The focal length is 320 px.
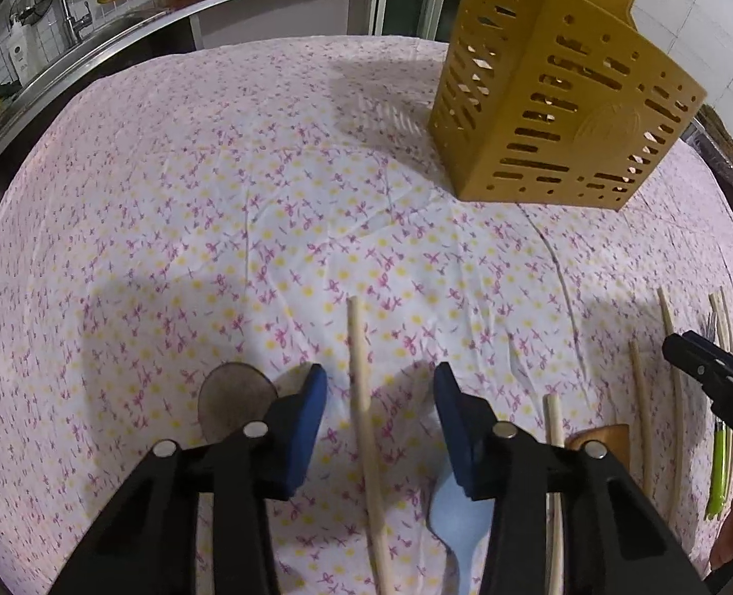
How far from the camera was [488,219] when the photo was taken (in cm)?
16.4

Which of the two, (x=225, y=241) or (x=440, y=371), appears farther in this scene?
(x=225, y=241)

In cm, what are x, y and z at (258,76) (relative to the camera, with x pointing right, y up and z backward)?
(-9.3, 18.5, -20.8)

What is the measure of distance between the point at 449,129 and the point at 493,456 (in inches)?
6.60

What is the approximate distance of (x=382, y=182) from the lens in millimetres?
166

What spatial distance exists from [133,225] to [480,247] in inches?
7.67

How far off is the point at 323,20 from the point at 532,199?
1.00m

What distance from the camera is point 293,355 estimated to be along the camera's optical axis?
0.417ft

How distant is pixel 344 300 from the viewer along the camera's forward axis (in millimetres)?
138

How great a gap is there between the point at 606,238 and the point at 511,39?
5.87 inches

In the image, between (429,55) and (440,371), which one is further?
(429,55)

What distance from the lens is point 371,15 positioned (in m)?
0.73

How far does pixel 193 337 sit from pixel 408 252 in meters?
0.11

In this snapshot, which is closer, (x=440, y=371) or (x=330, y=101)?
(x=440, y=371)

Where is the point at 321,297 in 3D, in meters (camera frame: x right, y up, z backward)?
(-0.020, 0.000, -0.138)

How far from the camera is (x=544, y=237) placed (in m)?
0.16

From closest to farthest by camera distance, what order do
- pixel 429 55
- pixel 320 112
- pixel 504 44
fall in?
pixel 504 44 → pixel 320 112 → pixel 429 55

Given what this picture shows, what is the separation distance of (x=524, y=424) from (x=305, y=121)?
0.702ft

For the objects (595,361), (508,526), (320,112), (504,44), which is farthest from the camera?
(320,112)

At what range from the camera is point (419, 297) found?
14.2 centimetres

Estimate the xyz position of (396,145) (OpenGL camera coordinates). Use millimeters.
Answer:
(18, 93, -178)

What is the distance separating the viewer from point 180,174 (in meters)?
0.16

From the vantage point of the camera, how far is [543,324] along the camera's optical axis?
140mm
